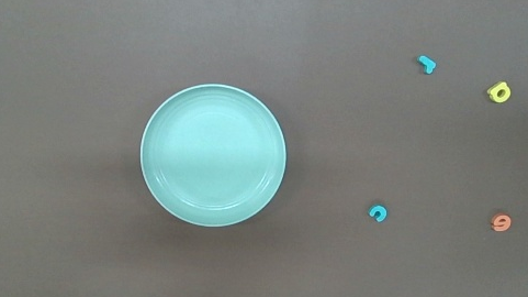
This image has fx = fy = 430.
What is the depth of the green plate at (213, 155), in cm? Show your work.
Physical size ≈ 19.8 cm
Opposite edges: (139, 155), (285, 155)
Apparent size = 285 - 139 = 146 px
Distance from the camera = focal length * physical size / apparent size = 430 * 19.8 / 146 = 58.3 cm
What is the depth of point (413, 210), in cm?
62.6
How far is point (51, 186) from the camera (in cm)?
61.2
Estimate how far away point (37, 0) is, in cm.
55.0
